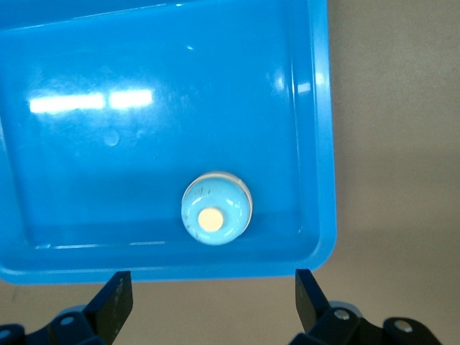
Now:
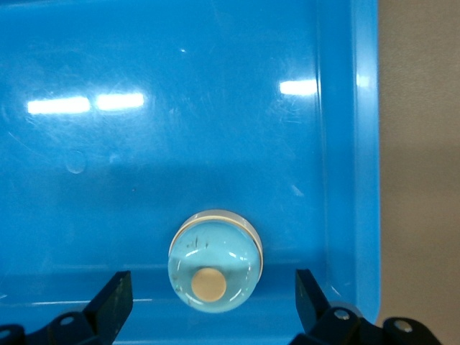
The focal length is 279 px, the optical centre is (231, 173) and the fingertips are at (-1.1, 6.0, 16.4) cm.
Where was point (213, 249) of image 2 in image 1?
[214, 196]
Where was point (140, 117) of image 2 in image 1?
[159, 102]
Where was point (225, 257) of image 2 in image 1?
[223, 201]
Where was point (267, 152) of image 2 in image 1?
[254, 128]
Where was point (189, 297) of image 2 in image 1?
[196, 231]
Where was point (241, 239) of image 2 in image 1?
[235, 190]
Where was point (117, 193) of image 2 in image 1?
[143, 160]
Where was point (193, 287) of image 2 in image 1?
[199, 221]
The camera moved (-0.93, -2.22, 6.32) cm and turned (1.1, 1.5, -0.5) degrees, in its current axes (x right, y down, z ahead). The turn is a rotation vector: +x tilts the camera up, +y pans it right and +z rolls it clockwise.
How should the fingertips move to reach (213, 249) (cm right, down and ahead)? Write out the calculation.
Match in image 1: (214, 196)
Lens distortion: small
Without the rotation = (214, 196) rotated by (-1.1, -1.5, 0.5) degrees = (206, 201)
Parallax in y = 201 − 249 = -48 px
Pixels from centre = 201 − 173 = 28 px
Depth = (focal length × move down − pixels from centre × move ahead) ÷ parallax = (279 × (-2.22) − 28 × 6.32) ÷ (-48) = (-619.38 − 176.96) ÷ (-48) = -796.34 ÷ (-48) = 16.6 cm
Right of the camera = (x − centre x) × depth ÷ focal length = (213 − 231) × 16.6 ÷ 279 = -1.1 cm
Down from the camera = (y − centre y) × depth ÷ focal length = (249 − 173) × 16.6 ÷ 279 = 4.5 cm
Offset = (right, down, depth) − fingertips = (-1.1, 4.5, 16.6) − (-1.1, 6.0, 16.4) = (0.0, -1.5, 0.2) cm
If I closed now, would that point be between the fingertips? maybe
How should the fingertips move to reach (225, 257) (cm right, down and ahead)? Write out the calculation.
Match in image 1: (223, 201)
Lens distortion: small
Without the rotation = (223, 201) rotated by (-1.1, -1.5, 0.5) degrees = (215, 206)
Parallax in y = 206 − 257 = -51 px
Pixels from centre = 206 − 173 = 33 px
Depth = (focal length × move down − pixels from centre × move ahead) ÷ parallax = (279 × (-2.22) − 33 × 6.32) ÷ (-51) = (-619.38 − 208.56) ÷ (-51) = -827.94 ÷ (-51) = 16.2 cm
Right of the camera = (x − centre x) × depth ÷ focal length = (225 − 231) × 16.2 ÷ 279 = -0.3 cm
Down from the camera = (y − centre y) × depth ÷ focal length = (257 − 173) × 16.2 ÷ 279 = 4.9 cm
Offset = (right, down, depth) − fingertips = (-0.3, 4.9, 16.2) − (-1.1, 6.0, 16.4) = (0.8, -1.1, -0.2) cm
If I closed now, would that point be between the fingertips? maybe
